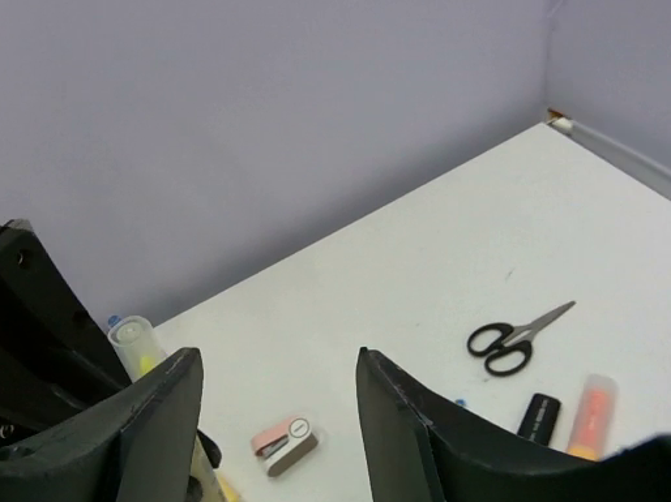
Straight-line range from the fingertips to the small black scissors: 436 mm.
